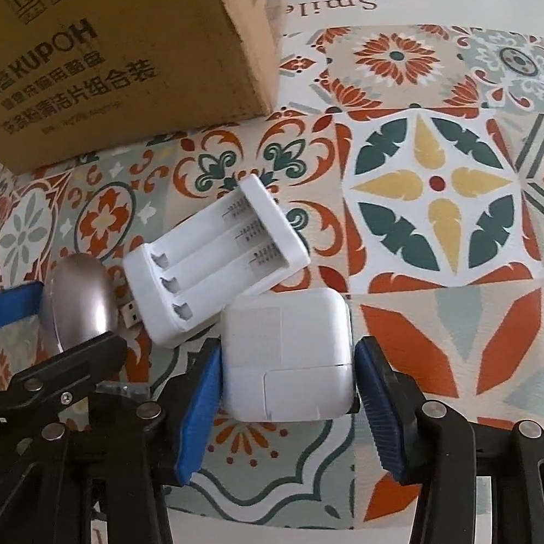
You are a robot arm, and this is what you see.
Where should a robot be, right or left of the box at column 127, row 18, to pull it away from the side edge of the picture it's nearest?
a: right b: left
a: right
Which side of the frame should the arm head for if it wants to avoid the box at column 127, row 18: left or right?
a: left b: right
b: right
